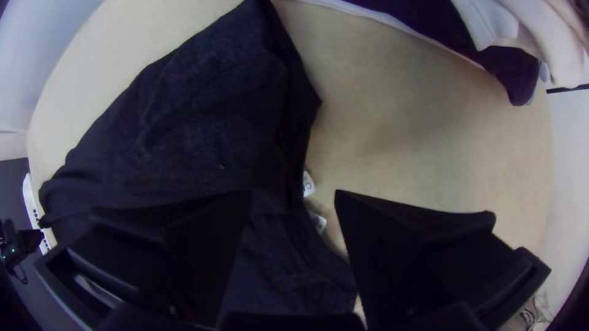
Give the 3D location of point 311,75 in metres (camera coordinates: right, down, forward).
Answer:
(0.012, -0.047, 0.145)

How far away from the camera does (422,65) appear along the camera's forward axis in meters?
0.136

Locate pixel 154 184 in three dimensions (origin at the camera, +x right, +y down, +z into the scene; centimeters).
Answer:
(-11.4, 3.6, 14.1)

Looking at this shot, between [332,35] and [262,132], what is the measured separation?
89 mm

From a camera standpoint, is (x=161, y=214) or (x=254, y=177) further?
(x=254, y=177)

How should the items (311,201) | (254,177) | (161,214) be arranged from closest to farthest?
(161,214) < (254,177) < (311,201)

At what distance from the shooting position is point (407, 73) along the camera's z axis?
138 millimetres

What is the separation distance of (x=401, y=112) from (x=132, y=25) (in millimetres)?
286

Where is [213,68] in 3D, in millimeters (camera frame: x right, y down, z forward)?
(-58, -52, 138)

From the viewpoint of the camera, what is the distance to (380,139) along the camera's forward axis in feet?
0.467

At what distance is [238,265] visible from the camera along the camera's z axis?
15.2 cm

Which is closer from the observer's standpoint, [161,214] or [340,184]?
[161,214]

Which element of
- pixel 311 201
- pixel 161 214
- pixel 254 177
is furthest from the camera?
pixel 311 201

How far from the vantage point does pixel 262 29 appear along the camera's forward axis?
12.9cm

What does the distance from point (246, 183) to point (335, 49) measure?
4.43 inches

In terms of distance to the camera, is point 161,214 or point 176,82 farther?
point 176,82

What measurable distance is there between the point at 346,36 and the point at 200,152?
5.29 inches

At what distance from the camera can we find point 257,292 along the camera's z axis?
0.502ft

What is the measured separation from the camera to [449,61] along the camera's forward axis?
0.437 ft

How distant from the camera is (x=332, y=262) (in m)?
0.144

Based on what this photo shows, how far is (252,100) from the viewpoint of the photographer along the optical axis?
13.4cm

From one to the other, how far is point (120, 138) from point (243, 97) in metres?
0.130

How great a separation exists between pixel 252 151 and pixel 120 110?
0.149 metres
